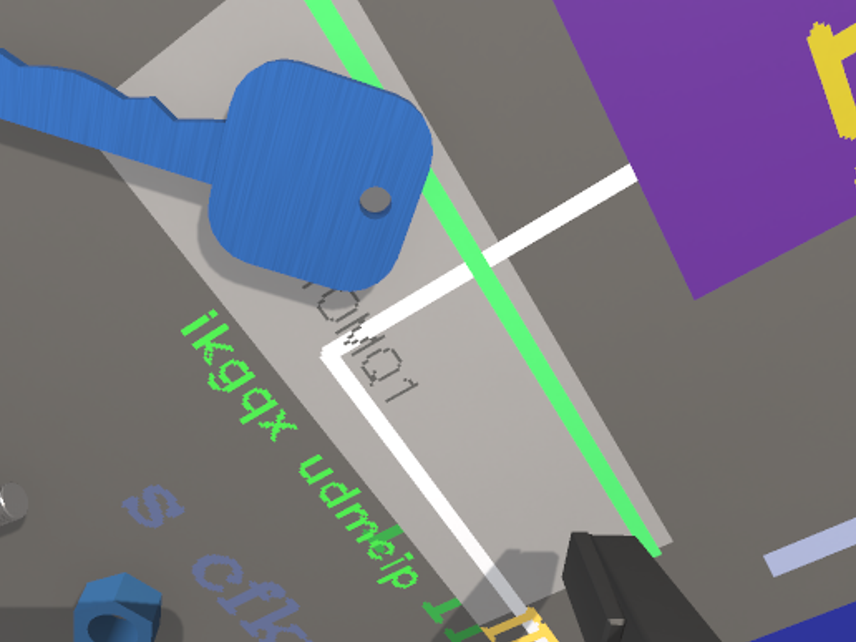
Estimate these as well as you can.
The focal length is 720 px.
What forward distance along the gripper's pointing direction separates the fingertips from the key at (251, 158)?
7 mm
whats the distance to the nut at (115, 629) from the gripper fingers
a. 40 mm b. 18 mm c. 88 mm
a.
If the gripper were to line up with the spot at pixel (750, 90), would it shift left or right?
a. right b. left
a.
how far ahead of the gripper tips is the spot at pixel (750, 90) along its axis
9 mm
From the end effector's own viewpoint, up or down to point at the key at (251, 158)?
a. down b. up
b.
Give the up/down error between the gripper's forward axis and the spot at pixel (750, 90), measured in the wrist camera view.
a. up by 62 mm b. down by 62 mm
a.
